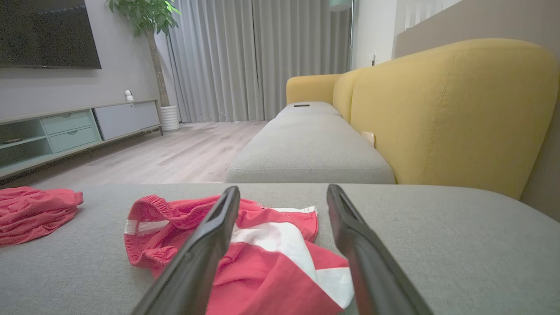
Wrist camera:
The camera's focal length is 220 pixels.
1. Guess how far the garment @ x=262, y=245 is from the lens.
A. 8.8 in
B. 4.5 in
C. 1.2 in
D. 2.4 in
A.
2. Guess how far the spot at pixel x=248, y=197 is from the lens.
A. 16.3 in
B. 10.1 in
A.
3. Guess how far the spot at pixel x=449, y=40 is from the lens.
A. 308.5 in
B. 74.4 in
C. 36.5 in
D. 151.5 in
C.
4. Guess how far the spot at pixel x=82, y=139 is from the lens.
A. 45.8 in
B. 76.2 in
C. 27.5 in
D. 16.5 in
B.
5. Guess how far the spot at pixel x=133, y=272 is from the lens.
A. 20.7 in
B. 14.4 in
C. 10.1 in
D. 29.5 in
C.
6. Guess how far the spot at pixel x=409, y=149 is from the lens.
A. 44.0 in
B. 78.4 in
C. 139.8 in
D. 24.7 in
D.
